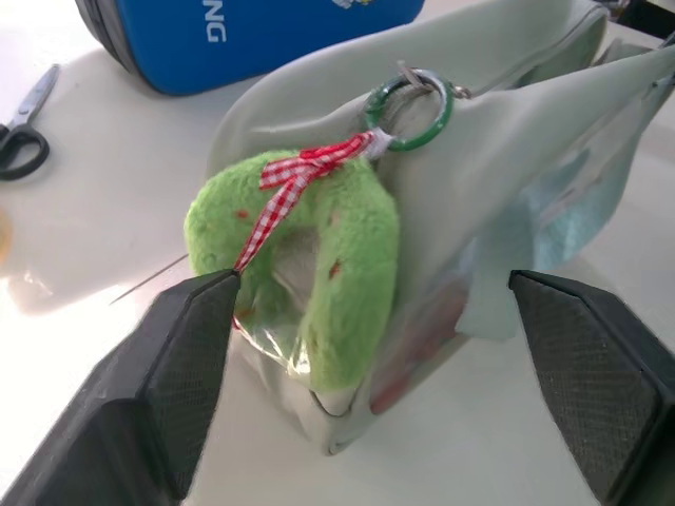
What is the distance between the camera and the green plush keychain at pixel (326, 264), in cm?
9.3 cm
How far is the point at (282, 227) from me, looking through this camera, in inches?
4.2 in
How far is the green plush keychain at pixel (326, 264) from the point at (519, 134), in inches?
2.3 in
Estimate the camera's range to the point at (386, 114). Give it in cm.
10.5 cm
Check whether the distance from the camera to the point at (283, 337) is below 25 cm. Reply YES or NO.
YES
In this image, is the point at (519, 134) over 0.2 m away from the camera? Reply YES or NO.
NO
